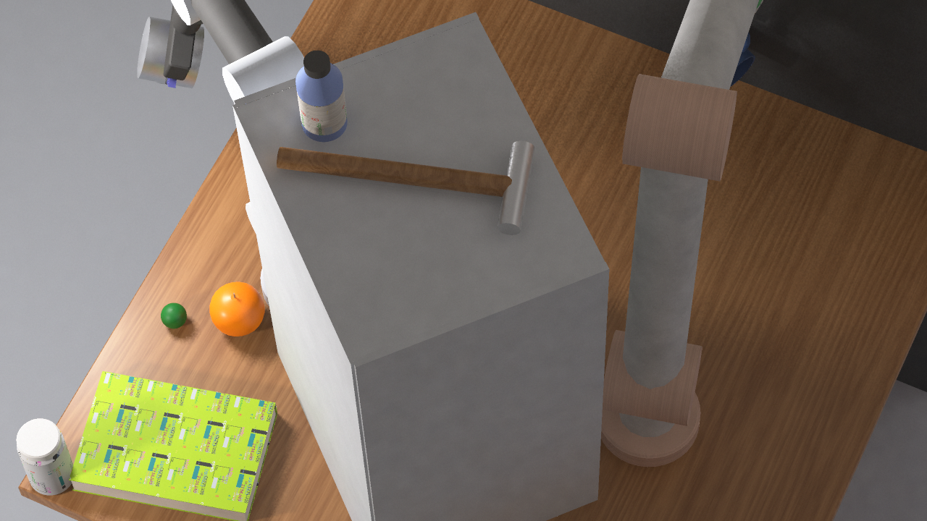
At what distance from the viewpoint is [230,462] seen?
141.62 inches

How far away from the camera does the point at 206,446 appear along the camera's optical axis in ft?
11.84

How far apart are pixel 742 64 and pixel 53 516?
1383mm

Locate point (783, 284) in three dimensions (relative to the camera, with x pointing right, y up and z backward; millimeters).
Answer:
(445, -33, -3748)

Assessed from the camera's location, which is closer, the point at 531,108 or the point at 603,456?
the point at 603,456

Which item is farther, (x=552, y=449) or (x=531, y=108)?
(x=531, y=108)

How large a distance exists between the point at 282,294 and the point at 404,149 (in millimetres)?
350

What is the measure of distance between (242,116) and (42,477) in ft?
2.24

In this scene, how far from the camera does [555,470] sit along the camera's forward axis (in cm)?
345.5

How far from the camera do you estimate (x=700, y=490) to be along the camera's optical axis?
3.60m

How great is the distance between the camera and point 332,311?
3020 millimetres

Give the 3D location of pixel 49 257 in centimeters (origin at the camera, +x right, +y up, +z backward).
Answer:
(-70.5, 0.6, -459.4)

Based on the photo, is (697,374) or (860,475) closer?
(697,374)

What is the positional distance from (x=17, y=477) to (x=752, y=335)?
52.81 inches

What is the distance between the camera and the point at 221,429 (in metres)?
3.62

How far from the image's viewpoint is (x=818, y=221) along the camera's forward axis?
379.5cm

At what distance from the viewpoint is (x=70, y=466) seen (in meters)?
3.59
